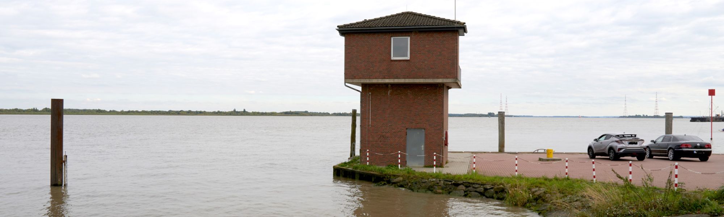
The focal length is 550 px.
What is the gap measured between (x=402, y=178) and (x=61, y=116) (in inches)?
553

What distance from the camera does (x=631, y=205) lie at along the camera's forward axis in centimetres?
1323

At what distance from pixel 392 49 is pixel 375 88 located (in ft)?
6.56

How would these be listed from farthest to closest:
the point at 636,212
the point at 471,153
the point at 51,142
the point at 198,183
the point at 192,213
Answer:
1. the point at 471,153
2. the point at 198,183
3. the point at 51,142
4. the point at 192,213
5. the point at 636,212

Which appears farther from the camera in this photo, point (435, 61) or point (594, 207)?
point (435, 61)

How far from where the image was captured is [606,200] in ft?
45.8

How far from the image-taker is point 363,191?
21.3 m

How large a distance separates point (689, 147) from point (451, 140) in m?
42.5

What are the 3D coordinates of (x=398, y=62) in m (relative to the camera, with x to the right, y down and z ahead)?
(1.52, -1.90, 22.81)

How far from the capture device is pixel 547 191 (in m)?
17.3

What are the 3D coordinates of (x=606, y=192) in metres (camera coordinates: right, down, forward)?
(6.39, 2.21, 14.41)

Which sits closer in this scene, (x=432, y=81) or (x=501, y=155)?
(x=432, y=81)

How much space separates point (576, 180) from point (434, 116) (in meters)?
6.88

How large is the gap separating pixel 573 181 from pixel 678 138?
12.3 metres

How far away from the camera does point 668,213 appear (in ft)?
40.8

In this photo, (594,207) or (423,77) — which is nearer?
(594,207)

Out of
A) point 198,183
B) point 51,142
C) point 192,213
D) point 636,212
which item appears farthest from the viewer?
point 198,183

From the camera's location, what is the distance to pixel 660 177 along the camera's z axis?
62.3 feet

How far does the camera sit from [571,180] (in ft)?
59.7

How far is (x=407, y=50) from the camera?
74.9 feet

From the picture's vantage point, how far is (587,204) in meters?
14.9

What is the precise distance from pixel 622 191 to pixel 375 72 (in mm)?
10934

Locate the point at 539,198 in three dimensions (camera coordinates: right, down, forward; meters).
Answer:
(5.61, 2.84, 17.41)
